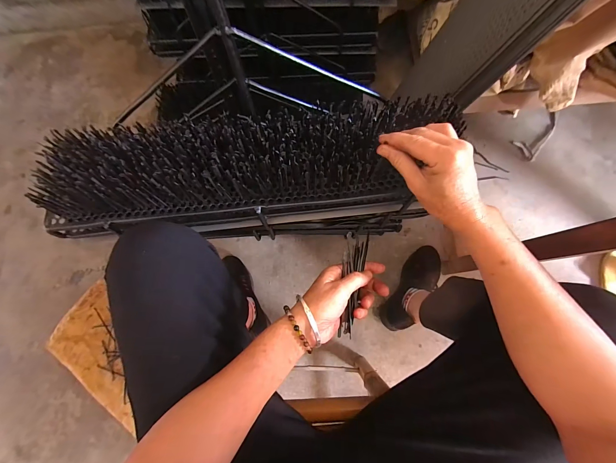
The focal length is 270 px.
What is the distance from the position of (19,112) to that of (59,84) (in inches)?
6.21

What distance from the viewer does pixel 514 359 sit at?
0.28m

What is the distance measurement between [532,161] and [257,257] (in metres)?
0.91

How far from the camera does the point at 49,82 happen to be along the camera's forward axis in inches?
38.02

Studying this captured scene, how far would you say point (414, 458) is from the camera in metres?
0.33

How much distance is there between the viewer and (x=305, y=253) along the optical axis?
0.79m

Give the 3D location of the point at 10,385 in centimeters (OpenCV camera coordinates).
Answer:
(-82.1, 42.6, 74.5)

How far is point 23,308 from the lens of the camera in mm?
775

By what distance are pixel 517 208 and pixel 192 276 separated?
3.009ft

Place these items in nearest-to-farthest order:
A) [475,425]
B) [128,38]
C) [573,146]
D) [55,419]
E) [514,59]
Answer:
[475,425]
[514,59]
[55,419]
[573,146]
[128,38]

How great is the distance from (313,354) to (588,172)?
1032mm

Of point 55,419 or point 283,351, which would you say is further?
point 55,419

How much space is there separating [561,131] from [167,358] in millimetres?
1231

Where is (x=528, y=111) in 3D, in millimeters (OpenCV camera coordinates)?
(736, -398, 898)

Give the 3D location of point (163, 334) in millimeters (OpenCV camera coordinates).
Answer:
(-168, 119, 313)

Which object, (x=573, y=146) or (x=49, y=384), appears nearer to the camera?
(x=49, y=384)

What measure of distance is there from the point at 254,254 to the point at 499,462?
0.65m

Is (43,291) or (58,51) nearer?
(43,291)

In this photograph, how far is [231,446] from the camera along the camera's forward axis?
276mm

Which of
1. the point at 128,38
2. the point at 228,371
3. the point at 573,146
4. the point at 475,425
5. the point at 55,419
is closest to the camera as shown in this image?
the point at 228,371

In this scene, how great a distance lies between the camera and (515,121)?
0.89 m

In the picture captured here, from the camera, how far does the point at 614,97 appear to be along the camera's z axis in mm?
794

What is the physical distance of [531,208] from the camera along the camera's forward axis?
2.689 ft
